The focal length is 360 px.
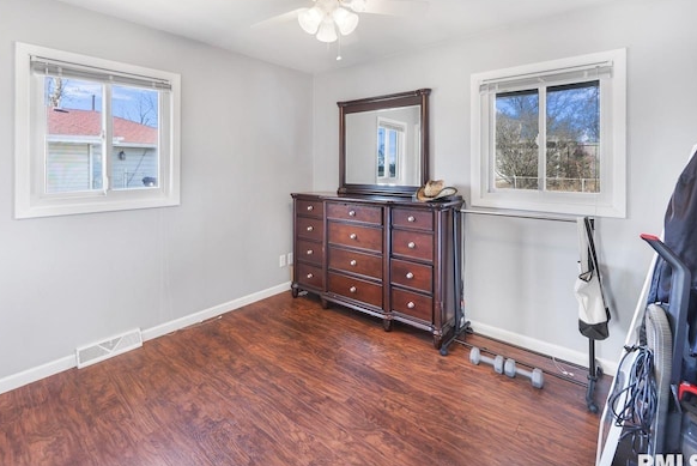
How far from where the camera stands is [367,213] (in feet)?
10.4

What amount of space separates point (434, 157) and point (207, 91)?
208cm

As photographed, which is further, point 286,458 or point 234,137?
point 234,137

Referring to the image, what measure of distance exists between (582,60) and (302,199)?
2530 mm

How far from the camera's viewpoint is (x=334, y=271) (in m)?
3.47

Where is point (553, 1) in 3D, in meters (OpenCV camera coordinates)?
(1.33, -1.50, 2.35)

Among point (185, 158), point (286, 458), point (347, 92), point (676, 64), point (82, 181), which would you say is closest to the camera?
point (286, 458)

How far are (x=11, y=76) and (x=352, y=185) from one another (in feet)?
8.78

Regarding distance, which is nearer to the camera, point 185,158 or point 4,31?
point 4,31

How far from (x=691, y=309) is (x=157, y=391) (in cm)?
280

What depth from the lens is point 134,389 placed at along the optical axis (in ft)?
7.52

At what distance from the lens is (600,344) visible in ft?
8.31

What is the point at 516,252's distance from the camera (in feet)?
9.27

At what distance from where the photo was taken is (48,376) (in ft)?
7.96

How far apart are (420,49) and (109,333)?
3.42 m

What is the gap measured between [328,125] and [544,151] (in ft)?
7.33

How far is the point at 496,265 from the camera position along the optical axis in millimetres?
2945

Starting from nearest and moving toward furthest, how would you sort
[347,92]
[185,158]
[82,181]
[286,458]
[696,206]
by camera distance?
[696,206], [286,458], [82,181], [185,158], [347,92]

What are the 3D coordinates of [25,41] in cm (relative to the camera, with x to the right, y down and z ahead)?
(-199, -119, 223)

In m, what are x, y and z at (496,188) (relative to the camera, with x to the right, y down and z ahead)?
(1.20, -0.36, 2.95)

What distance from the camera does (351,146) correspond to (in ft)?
12.5

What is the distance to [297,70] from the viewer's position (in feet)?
12.9

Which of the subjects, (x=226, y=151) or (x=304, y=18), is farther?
(x=226, y=151)
